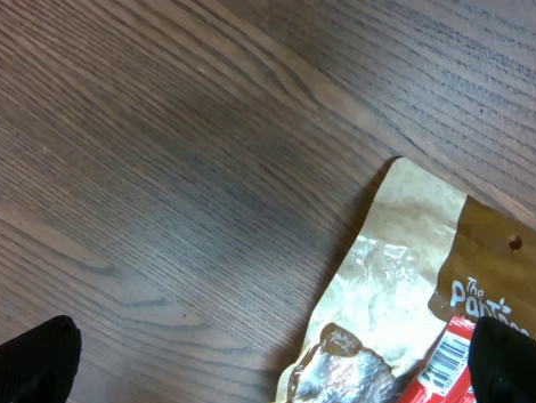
- On a centred gripper, which side is a bumper pad against the barcode at (436, 383) least needed, left or right?
a. right
b. left
- b
- Would the barcode at (436, 383) get closer to the centre if the camera's view shifted right?
a. yes
b. no
- a
